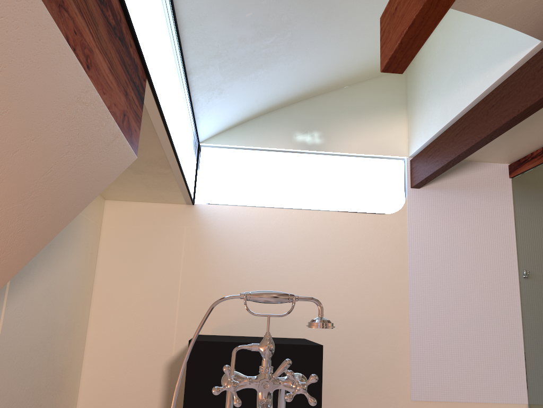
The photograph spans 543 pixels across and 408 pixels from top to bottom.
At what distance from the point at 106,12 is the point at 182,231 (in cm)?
299

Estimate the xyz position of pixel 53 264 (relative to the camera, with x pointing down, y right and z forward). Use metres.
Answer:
(0.28, -1.47, 3.17)

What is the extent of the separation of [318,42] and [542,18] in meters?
1.71

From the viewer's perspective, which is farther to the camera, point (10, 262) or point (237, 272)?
point (237, 272)

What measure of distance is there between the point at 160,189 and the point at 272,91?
4.39ft

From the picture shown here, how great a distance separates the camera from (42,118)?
1.21 meters

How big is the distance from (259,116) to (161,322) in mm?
2146

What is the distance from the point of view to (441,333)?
14.1 feet

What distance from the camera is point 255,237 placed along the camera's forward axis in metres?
4.32

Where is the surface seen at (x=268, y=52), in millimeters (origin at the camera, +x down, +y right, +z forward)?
(-1270, -22, 3506)

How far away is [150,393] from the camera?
400 cm

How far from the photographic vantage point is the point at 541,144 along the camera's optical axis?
165 inches

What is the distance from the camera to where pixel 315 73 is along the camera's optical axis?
4.21m

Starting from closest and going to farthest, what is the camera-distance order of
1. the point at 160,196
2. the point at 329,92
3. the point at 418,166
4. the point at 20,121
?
the point at 20,121, the point at 160,196, the point at 418,166, the point at 329,92

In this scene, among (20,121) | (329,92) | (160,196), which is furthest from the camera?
(329,92)

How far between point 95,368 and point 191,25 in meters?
2.88

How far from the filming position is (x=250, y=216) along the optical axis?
4.37 meters

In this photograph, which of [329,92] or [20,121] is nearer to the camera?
[20,121]

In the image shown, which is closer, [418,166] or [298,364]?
[298,364]

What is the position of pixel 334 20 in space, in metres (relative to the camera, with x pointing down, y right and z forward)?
(-1.49, 0.47, 3.48)

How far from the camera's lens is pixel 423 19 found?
1747 mm

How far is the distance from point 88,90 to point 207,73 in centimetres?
218

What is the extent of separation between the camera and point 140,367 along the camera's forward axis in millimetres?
4022
